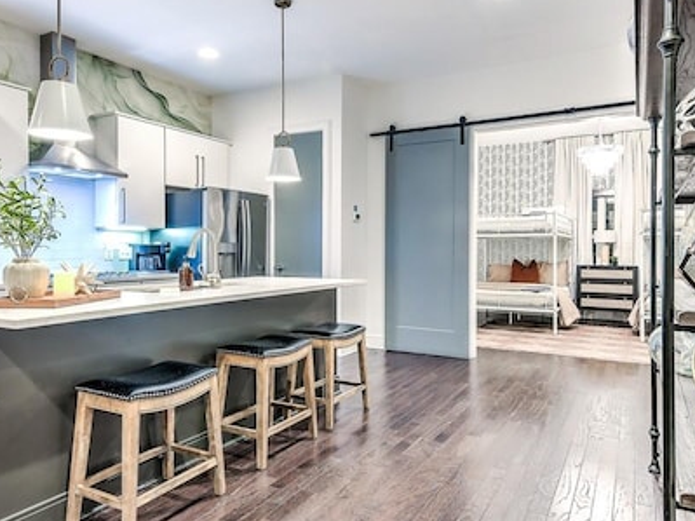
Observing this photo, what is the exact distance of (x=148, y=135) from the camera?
5022 millimetres

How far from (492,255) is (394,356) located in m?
4.18

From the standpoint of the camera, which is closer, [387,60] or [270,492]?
[270,492]

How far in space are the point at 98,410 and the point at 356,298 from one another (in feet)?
12.7

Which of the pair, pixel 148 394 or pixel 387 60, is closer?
pixel 148 394

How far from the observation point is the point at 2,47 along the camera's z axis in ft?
13.4

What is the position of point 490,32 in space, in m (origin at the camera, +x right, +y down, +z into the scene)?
(1.13, -1.82, 4.47)

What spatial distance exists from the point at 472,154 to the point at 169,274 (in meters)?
3.12

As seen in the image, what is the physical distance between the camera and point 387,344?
19.5ft

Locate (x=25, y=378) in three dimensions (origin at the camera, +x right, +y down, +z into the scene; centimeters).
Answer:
(-119, 44, 199)

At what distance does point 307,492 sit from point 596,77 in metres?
4.25

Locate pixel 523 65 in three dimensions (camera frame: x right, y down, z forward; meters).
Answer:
(1.62, -1.81, 5.20)

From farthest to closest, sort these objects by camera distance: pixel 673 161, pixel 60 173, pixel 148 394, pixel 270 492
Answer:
pixel 60 173
pixel 270 492
pixel 148 394
pixel 673 161

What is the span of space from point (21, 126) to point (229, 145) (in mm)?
2304

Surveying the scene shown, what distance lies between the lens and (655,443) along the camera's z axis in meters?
2.71

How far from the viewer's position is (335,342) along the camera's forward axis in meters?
3.47

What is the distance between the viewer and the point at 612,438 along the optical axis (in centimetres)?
327

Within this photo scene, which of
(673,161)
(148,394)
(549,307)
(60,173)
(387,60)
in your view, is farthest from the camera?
(549,307)

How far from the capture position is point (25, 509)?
1994mm

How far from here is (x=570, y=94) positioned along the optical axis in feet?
16.4

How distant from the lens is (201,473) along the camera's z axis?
2442mm

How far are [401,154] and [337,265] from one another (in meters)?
1.37

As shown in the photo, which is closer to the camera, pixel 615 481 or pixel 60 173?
pixel 615 481
